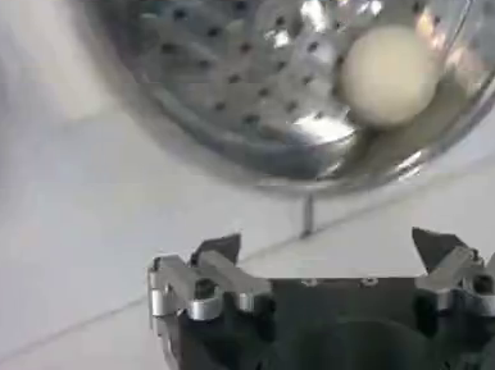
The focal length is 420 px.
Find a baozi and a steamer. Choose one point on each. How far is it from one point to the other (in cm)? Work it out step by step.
Baozi: pixel (389, 74), depth ≈ 29.6 cm
Steamer: pixel (217, 78), depth ≈ 29.1 cm
Difference in the image plane ≈ 12.0 cm
Depth difference = 29.6 − 29.1 = 0.5 cm
Distance = √(difference in the image plane² + depth difference²) = √(12.0² + 0.5²) = 12.0 cm
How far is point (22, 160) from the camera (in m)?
0.39
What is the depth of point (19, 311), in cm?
43.9
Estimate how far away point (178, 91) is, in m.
0.28
